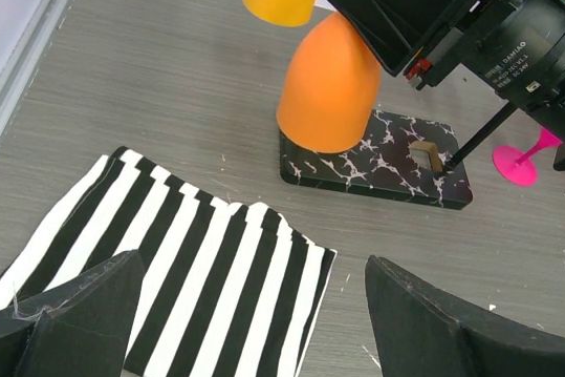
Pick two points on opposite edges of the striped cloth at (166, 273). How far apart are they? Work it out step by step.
True size ≈ 20.2 cm
Edge pixels: (128, 369), (200, 190)
Apparent size = √((200 - 128)² + (369 - 190)²) = 193 px
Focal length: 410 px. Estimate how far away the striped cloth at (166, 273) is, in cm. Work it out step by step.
Depth = focal length · true size / apparent size = 410 · 20.2 / 193 = 42.9 cm
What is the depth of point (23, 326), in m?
0.079
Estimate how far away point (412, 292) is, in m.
0.106
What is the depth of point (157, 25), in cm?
59.1
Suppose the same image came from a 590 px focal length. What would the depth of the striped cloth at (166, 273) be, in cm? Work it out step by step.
Depth = focal length · true size / apparent size = 590 · 20.2 / 193 = 61.8 cm
